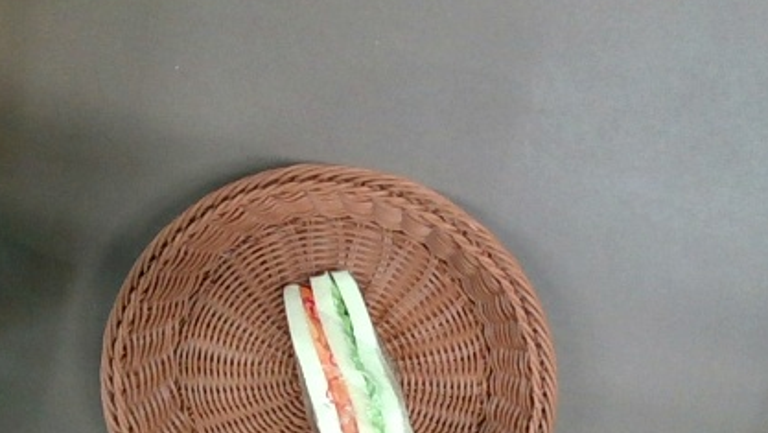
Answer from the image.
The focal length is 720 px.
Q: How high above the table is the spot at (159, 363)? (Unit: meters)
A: Approx. 0.025 m.
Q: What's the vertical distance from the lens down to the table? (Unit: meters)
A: Approx. 0.487 m.
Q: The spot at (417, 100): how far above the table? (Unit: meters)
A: Approx. 0.000 m.
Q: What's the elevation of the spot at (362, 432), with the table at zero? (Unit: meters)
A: Approx. 0.107 m.
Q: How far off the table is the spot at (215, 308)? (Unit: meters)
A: Approx. 0.016 m.
